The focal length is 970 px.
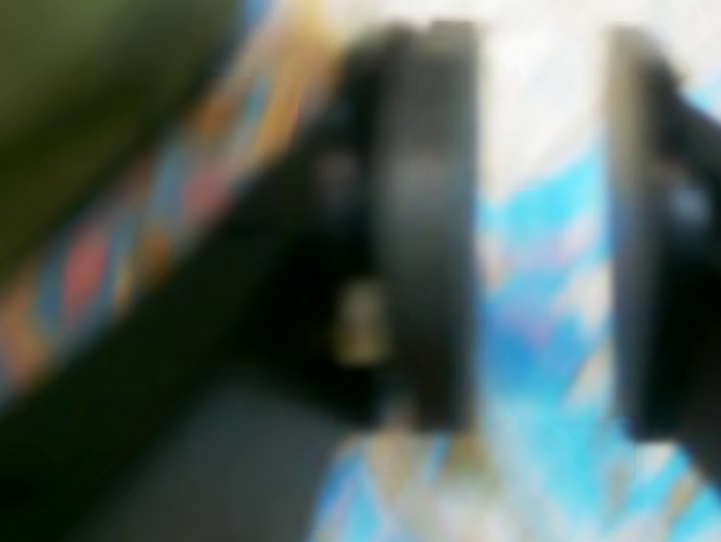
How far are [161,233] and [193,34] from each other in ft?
0.129

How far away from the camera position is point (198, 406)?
7.1 cm

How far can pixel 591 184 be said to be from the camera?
197mm

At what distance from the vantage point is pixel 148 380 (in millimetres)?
74

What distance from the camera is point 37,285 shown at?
0.628 ft

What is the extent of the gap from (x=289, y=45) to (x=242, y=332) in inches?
5.14

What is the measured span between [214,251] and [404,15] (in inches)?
4.75

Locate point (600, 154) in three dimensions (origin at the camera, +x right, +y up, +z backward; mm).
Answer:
(50, 24, -197)

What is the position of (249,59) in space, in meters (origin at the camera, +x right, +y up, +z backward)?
(-0.022, 0.043, -0.197)

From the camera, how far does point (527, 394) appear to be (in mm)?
202

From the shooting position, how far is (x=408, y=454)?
20.5cm

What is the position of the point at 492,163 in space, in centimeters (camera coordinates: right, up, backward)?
(2.8, 2.2, -19.8)

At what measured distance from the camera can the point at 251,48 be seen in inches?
7.77

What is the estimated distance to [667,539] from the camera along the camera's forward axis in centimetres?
20.5

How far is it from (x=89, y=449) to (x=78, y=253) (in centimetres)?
12.9

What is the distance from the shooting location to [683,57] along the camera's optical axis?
19.4cm

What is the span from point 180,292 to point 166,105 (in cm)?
11.5
